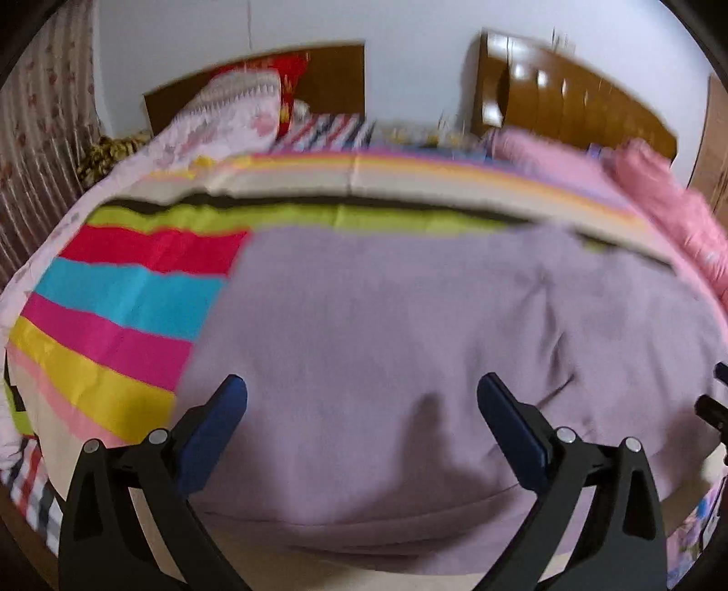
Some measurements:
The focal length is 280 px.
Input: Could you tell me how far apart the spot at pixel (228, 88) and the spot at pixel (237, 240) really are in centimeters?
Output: Approximately 124.2 centimetres.
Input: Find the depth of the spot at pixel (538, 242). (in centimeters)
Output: Approximately 22.5 centimetres.
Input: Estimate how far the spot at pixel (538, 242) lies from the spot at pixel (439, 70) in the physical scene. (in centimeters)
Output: Approximately 150.2 centimetres.
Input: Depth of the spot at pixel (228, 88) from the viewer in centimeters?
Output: Approximately 91.5 centimetres.
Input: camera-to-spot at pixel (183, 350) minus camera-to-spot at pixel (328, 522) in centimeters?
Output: Approximately 8.0 centimetres.
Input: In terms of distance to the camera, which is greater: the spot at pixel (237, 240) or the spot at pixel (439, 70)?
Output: The spot at pixel (439, 70).
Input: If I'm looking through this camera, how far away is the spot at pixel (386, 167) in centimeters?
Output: Approximately 37.1 centimetres.
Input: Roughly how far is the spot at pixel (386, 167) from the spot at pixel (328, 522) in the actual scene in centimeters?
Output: Approximately 40.3 centimetres.
